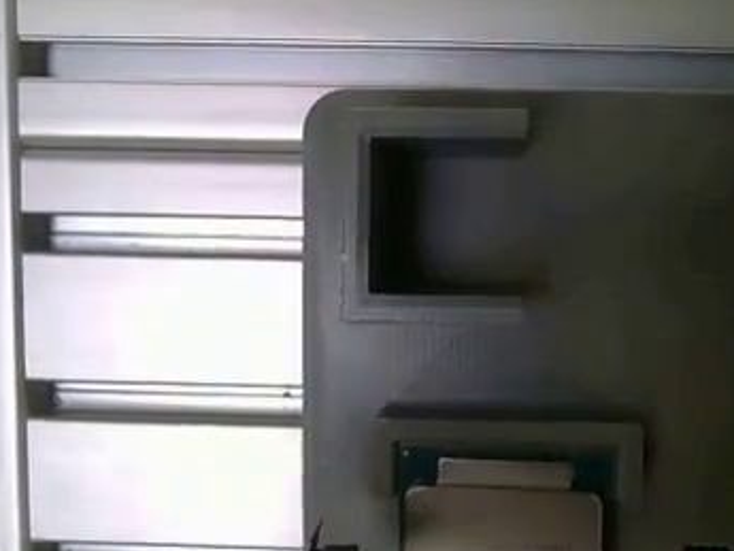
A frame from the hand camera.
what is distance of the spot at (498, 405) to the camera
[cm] Around 18.6 centimetres.
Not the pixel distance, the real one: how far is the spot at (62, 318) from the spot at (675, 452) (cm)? They're about 14.6 centimetres apart.
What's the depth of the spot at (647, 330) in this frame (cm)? Roughly 18.2 centimetres from the viewpoint.
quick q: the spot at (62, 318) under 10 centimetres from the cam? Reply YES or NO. NO
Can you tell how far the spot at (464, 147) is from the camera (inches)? Its depth is about 7.3 inches.
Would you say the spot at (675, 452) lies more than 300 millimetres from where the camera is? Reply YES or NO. NO
